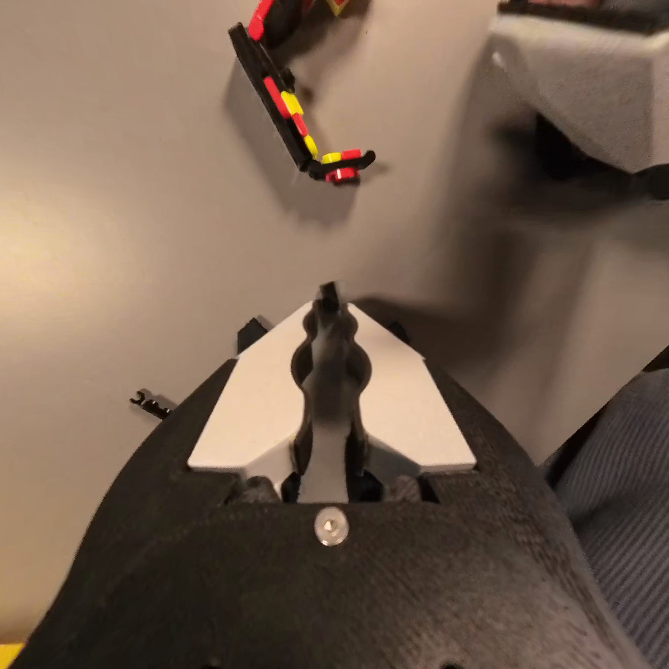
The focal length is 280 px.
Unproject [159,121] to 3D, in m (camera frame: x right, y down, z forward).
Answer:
(-0.072, -0.088, 0.116)

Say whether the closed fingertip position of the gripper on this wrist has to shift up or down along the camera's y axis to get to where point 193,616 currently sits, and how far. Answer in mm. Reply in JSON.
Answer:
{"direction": "down", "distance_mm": 56}

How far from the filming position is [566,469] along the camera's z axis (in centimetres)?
24.9

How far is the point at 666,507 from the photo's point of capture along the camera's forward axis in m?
0.188

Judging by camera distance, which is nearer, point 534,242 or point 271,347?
point 271,347

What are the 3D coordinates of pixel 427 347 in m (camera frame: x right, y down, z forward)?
(0.060, 0.008, 0.181)

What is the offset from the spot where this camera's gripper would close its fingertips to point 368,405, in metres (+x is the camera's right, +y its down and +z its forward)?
(0.009, 0.035, -0.073)

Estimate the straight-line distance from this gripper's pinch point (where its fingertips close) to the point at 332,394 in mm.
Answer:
56

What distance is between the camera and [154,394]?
14.5 cm

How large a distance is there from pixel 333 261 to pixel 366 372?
77mm

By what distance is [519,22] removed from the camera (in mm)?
44

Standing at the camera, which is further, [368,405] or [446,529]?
[368,405]

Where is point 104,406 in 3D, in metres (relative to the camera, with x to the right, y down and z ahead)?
(-0.114, 0.036, 0.139)

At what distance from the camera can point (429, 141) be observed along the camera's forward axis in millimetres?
147

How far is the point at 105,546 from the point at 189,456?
0.019 meters

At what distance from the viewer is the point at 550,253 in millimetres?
187

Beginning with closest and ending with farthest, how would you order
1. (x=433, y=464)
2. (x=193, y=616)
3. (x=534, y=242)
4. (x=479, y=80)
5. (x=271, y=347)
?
(x=193, y=616)
(x=433, y=464)
(x=271, y=347)
(x=479, y=80)
(x=534, y=242)

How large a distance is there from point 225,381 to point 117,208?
97 millimetres

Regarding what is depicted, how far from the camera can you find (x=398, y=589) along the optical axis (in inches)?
1.69

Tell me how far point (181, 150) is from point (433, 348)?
16.9cm

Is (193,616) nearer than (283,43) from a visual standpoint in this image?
Yes

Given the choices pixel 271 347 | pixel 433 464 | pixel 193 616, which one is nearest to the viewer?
pixel 193 616

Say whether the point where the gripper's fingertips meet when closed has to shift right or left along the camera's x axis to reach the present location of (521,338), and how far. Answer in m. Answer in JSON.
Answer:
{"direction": "right", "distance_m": 0.133}

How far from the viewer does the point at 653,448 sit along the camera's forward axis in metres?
0.206

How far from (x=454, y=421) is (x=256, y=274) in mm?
112

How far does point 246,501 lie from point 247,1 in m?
0.178

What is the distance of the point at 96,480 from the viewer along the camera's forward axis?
0.148 metres
